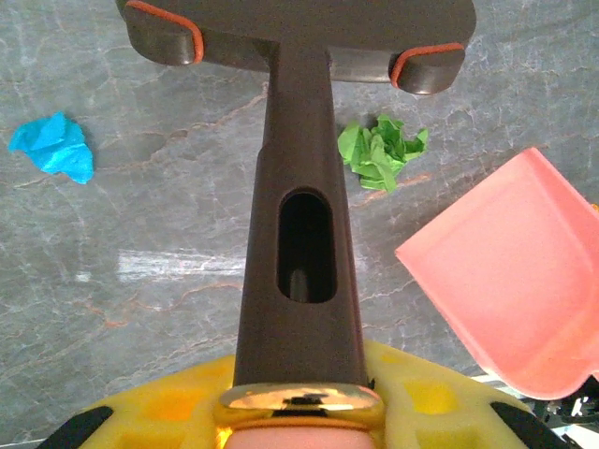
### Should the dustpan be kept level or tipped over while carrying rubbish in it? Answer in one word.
Level

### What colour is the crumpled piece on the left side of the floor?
Bright blue

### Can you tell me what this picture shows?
A yellow gripper holds a dark brown tool with a long handle over a grey marbled surface, with two crumpled scraps and a scoop-like pan nearby.

### Estimate depth: the dark brown plastic hand brush @ x=298, y=234. [centimeters] No need to be exact. Number only.
8

